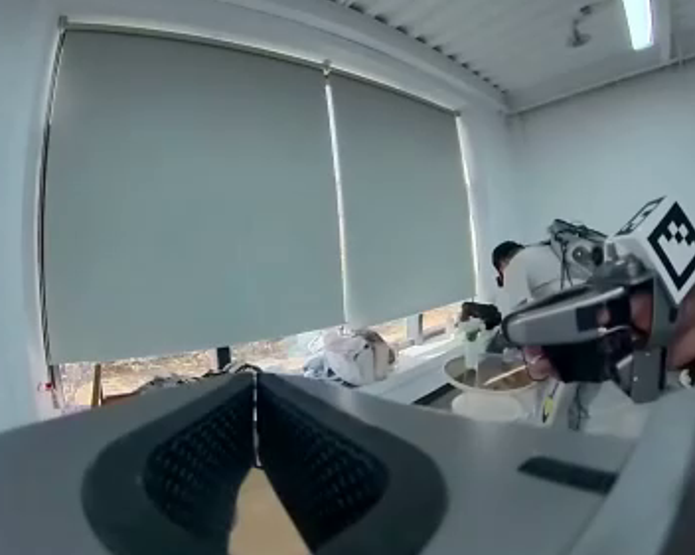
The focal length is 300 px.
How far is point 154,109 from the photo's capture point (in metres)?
1.15

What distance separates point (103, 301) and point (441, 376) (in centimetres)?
240.8

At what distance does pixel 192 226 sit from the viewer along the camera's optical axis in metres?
1.35

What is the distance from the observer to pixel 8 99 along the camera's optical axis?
0.56m

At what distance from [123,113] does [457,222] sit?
284.4 cm

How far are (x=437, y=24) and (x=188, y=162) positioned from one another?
2215 millimetres

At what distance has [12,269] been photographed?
69.0 cm

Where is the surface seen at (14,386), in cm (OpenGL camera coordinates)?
(-127.3, -53.0, -71.0)

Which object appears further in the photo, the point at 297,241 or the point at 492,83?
the point at 492,83

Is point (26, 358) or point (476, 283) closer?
point (26, 358)

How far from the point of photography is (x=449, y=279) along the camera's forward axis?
2808 mm

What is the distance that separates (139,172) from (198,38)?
36.06 inches

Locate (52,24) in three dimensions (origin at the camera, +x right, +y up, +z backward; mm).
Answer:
(-1338, 1216, -632)

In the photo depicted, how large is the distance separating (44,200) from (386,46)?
2431 millimetres

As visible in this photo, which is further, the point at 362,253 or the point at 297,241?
the point at 362,253

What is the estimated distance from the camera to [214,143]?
1382 mm

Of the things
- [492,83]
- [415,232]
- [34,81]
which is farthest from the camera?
[492,83]

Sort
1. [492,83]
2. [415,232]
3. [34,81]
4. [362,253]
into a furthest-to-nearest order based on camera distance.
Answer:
[492,83], [415,232], [362,253], [34,81]

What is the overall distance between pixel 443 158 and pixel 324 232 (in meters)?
1.60

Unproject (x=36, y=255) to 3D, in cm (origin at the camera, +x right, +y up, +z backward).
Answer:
(-134.4, 4.1, -85.1)

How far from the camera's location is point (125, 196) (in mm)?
1113

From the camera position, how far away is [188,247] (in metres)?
1.34

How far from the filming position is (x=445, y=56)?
238.3cm
